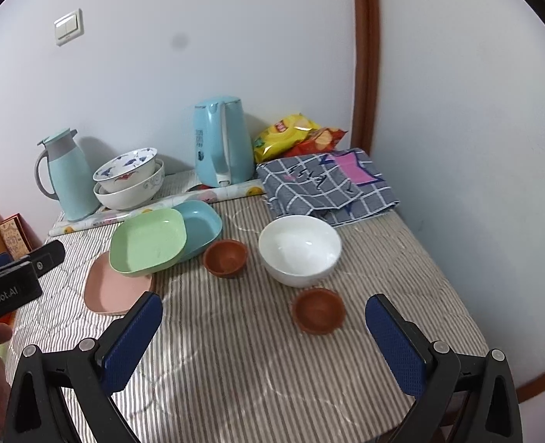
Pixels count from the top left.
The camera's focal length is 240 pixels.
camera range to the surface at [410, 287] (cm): 34
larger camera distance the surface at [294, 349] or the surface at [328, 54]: surface at [328, 54]
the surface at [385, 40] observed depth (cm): 46
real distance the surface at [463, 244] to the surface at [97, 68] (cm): 99
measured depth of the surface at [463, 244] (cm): 41
